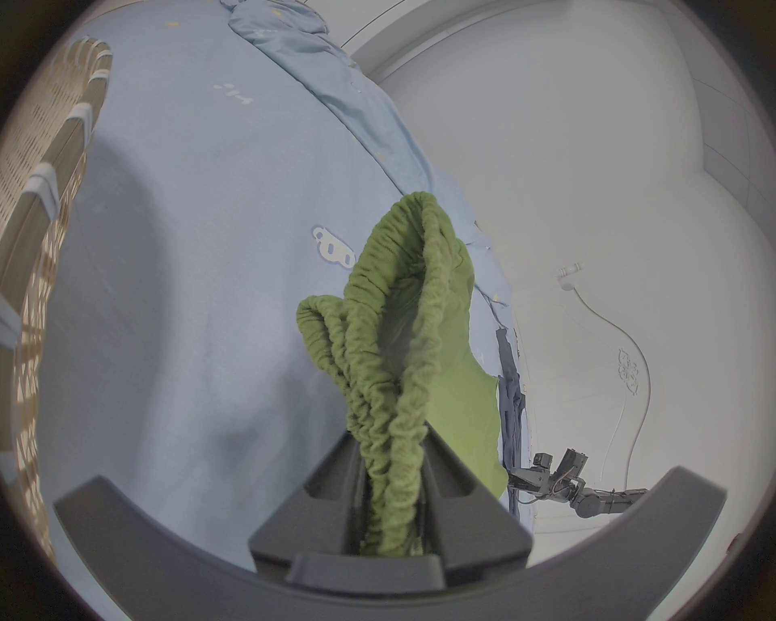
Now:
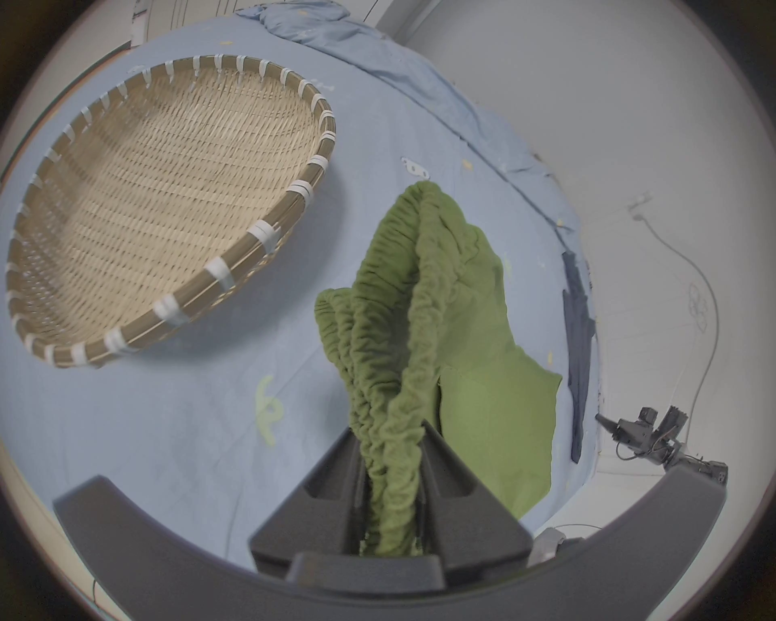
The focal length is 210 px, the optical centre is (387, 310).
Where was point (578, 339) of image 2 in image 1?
[512, 426]
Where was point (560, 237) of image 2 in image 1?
[494, 312]
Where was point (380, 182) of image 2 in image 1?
[257, 283]
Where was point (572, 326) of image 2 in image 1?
[507, 415]
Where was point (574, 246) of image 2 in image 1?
[506, 320]
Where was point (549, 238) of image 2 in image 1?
[485, 318]
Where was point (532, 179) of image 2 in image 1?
[476, 255]
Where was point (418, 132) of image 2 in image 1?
[354, 187]
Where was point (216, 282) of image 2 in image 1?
moved
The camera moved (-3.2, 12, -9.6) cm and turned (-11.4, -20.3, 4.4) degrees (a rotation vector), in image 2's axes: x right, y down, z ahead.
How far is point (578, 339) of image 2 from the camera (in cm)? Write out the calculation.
Match in image 1: (512, 426)
Lens distortion: too large to triangulate
Depth ~ 48.4 cm
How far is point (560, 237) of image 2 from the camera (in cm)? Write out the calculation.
Match in image 1: (494, 312)
Lens distortion: too large to triangulate
Depth ~ 65.3 cm
